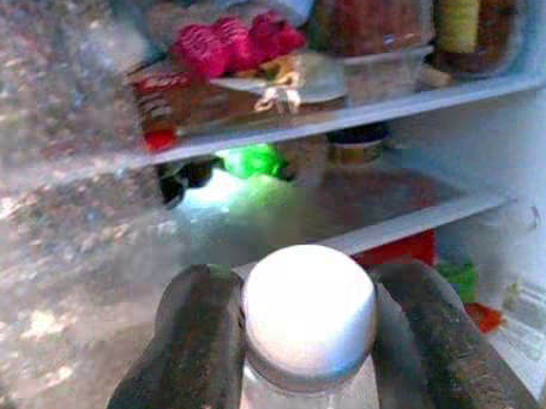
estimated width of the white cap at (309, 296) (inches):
1
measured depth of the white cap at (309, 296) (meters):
0.09
